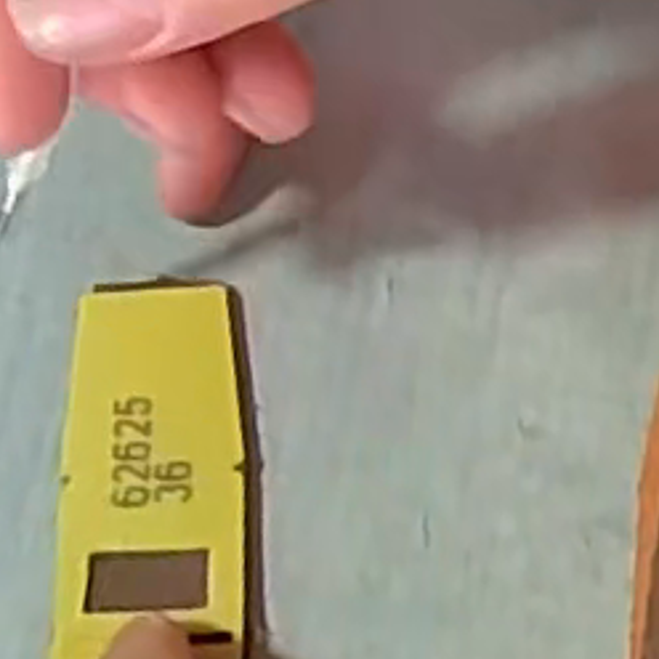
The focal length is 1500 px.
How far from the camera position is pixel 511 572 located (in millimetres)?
217

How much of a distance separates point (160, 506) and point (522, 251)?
6.7 centimetres

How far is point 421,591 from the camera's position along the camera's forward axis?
21.6 cm

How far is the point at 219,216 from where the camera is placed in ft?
0.771

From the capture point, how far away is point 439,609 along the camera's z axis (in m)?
0.216

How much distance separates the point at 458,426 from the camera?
22.4 centimetres

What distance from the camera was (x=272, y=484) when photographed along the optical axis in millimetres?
221

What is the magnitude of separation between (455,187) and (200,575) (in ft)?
0.236

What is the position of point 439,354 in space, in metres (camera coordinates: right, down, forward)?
(0.017, 0.004, 0.227)

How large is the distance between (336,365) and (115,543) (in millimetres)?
41

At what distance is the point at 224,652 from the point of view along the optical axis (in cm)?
21.0

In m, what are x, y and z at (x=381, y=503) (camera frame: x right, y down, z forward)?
(0.008, 0.025, 0.220)

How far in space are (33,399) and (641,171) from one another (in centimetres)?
10.1

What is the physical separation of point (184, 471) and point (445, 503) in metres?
0.038

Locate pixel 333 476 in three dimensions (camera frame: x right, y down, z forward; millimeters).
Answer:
(1, 21, 221)

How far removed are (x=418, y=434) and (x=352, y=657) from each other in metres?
0.033

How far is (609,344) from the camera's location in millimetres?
227

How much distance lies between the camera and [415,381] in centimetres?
22.6
